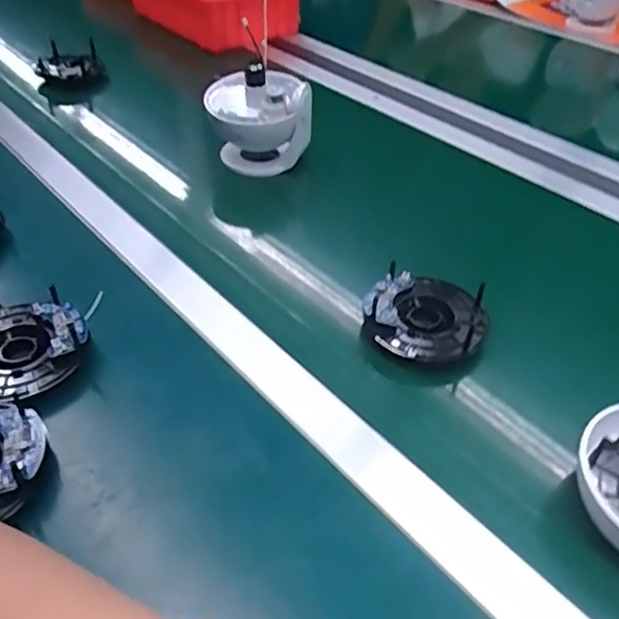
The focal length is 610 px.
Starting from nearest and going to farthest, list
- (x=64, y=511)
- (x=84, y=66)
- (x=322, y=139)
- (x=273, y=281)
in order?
(x=64, y=511) < (x=273, y=281) < (x=322, y=139) < (x=84, y=66)

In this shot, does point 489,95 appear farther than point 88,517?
Yes

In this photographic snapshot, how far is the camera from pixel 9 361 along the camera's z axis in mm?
455

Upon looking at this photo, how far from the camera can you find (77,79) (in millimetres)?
873

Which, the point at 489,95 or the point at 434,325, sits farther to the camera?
the point at 489,95

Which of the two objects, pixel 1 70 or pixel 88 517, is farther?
pixel 1 70

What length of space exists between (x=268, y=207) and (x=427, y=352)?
33.9cm

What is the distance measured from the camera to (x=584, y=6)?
1.093 meters

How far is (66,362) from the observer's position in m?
0.453

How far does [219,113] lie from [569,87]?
0.858 metres

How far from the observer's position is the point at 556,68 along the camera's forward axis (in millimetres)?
1203

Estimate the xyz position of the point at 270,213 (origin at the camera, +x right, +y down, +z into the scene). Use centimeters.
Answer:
(-4.8, -11.8, 74.5)

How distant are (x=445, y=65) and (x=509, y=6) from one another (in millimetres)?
396

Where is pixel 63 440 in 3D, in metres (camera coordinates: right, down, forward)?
(-0.170, 0.090, 0.418)

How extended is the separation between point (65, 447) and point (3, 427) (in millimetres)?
41

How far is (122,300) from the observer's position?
519 mm

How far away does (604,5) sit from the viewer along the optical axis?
3.598 ft

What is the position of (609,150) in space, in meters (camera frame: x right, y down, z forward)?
(0.491, -0.260, 0.993)

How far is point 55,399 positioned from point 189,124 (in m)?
1.008

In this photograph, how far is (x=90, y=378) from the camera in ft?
1.503

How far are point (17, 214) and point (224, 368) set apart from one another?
0.297 m

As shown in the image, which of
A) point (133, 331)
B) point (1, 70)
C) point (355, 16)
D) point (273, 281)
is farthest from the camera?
point (355, 16)

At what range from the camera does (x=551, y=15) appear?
1.231 meters
